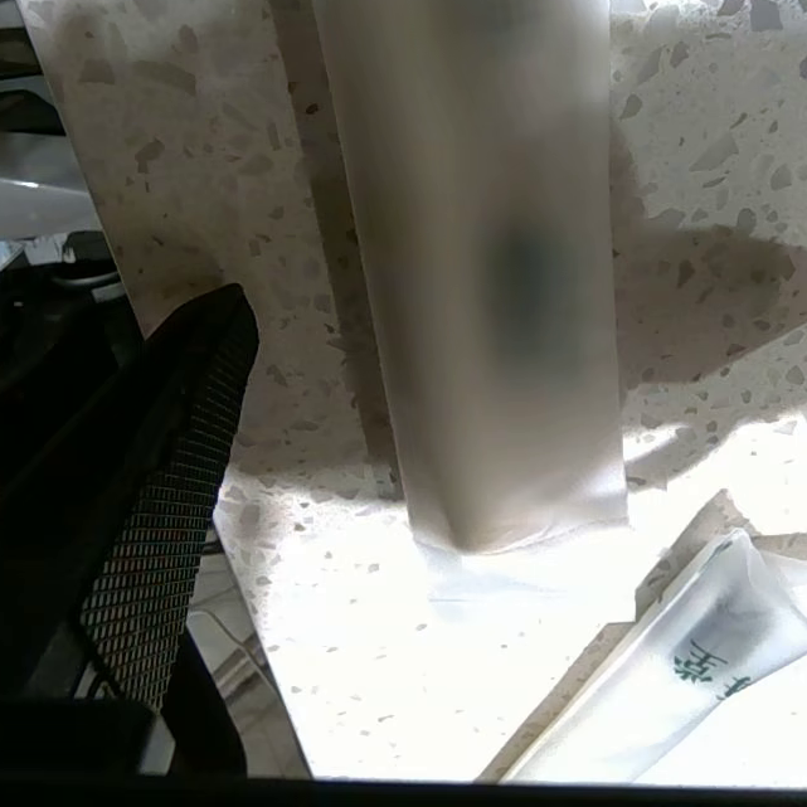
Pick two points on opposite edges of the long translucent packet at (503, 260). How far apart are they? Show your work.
Actual span ≈ 3.8 cm
Opposite edges: (363, 267), (612, 255)
Apparent span = √((612 − 363)² + (267 − 255)²) = 249 px
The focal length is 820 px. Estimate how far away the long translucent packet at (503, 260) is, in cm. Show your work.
Distance from the camera = focal length × actual span / apparent span = 820 × 3.8 / 249 = 12.5 cm
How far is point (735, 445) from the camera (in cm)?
15.1
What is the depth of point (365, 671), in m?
0.180
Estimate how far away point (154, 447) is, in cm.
8.9
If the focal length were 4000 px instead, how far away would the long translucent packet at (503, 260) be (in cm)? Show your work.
Distance from the camera = focal length × actual span / apparent span = 4000 × 3.8 / 249 = 61.0 cm
